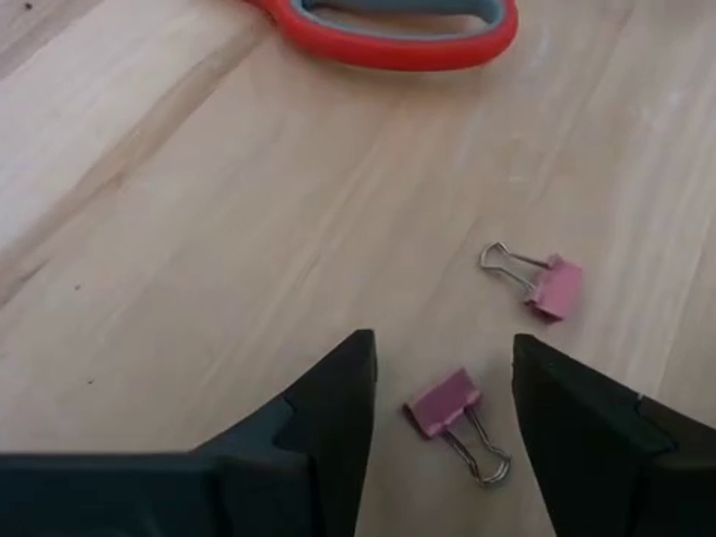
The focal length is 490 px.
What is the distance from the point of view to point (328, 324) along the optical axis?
0.109 m

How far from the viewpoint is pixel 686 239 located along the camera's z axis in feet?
0.386

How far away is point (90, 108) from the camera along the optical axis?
0.124 metres

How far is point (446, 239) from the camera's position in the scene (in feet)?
0.382

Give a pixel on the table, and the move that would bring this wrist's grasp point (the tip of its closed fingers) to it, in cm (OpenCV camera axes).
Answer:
(139, 224), offset (-6.8, -2.9, 0.7)

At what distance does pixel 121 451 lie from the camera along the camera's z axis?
10.3cm

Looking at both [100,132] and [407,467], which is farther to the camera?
[100,132]

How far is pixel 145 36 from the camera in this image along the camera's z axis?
0.430 feet

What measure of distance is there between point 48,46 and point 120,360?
0.084m

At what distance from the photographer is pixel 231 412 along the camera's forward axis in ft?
0.339

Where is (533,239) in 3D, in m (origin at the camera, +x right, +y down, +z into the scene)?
(0.043, -0.007, 0.117)

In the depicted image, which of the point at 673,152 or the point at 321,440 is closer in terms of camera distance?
the point at 321,440

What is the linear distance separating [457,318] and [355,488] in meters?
0.044

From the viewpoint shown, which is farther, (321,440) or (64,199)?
(64,199)

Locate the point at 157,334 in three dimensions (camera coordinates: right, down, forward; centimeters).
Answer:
(-4.3, 1.4, 10.8)

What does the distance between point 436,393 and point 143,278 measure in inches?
2.74

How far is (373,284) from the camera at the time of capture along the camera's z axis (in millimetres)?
113

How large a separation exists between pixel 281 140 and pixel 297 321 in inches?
1.81
